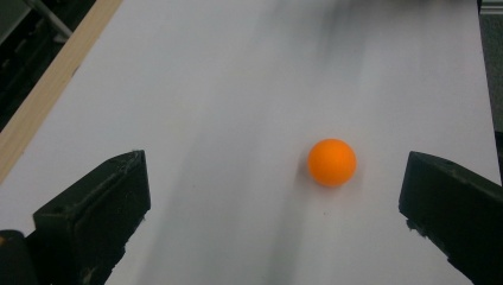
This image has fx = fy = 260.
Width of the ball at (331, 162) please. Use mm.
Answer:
Around 40 millimetres
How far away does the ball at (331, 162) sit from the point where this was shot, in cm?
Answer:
Around 20.6 centimetres
